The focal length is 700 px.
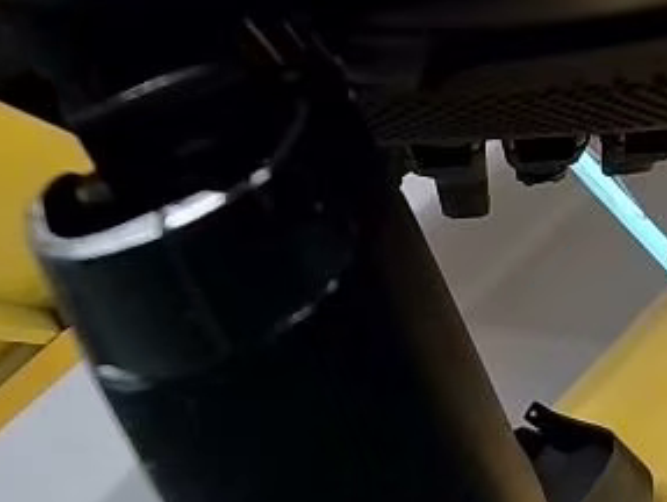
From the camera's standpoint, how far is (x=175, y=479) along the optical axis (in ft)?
0.22

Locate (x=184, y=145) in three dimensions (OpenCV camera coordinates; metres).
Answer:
(-0.012, -0.008, 0.061)

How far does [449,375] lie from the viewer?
0.07 meters

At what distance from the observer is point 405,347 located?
2.52 inches

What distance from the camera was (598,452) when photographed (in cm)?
31.1

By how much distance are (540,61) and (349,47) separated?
1.6 centimetres

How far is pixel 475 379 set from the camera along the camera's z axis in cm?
7.2

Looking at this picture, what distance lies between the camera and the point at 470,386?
70 millimetres

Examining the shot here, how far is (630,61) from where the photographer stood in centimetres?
5.8

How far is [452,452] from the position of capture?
66 millimetres

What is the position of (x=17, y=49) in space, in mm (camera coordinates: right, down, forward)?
(-25, -16, 64)

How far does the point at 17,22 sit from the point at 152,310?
0.03 metres

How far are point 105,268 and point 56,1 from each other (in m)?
0.02

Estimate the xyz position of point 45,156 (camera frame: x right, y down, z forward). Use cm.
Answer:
(-14.2, -4.6, 39.1)

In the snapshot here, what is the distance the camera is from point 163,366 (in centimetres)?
6.2

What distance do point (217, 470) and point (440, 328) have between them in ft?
0.08

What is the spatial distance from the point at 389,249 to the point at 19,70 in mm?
34
